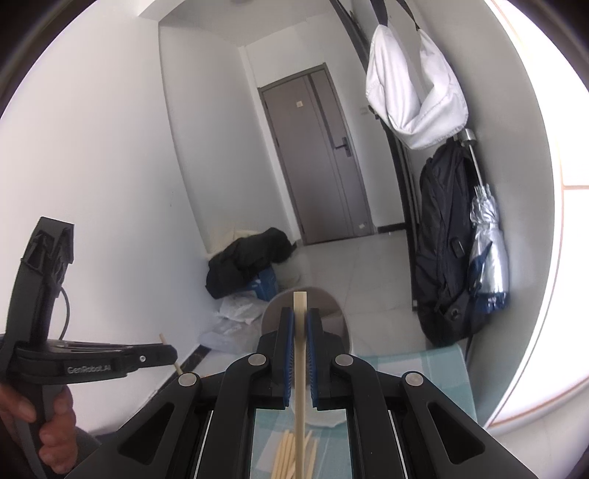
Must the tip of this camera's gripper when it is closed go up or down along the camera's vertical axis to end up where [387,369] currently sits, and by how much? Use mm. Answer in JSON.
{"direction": "down", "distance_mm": 150}

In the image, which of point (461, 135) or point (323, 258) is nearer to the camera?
point (461, 135)

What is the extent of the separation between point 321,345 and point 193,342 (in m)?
1.250

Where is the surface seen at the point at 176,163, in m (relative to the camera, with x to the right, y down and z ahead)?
(-0.744, -0.549, 1.128)

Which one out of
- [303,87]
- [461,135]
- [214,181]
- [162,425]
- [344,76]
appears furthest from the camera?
[303,87]

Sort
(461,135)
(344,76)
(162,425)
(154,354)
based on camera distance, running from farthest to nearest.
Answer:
1. (344,76)
2. (461,135)
3. (154,354)
4. (162,425)

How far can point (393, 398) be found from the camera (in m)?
0.062

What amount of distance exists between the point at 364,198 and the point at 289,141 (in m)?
1.040

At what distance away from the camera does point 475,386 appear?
0.403 m

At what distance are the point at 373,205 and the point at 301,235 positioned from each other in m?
0.921

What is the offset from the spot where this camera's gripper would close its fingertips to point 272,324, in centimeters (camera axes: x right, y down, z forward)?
(-3.8, 5.3, 15.9)

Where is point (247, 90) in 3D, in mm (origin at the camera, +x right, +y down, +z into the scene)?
(-604, -1880, 2039)

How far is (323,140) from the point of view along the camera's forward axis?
219.2 cm

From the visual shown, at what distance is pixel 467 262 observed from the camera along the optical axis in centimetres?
34.7

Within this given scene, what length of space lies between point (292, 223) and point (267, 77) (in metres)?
1.830

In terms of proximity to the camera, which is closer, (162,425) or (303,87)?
(162,425)

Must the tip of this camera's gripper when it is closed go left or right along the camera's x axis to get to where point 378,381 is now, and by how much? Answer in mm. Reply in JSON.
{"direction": "right", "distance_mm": 25}

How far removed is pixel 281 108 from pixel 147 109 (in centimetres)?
165.1

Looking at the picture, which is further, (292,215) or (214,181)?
(292,215)

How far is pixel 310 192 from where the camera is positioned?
8.128ft

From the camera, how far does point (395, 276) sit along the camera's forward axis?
1.419 meters

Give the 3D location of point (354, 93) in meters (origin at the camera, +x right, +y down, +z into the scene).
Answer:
(0.556, -1.676, 1.867)

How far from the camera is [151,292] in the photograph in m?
0.917

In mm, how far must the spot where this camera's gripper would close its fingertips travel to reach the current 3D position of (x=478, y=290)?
356

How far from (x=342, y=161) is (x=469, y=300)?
2167 millimetres

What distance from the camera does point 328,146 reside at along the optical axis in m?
2.205

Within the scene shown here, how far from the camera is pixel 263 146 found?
2254 mm
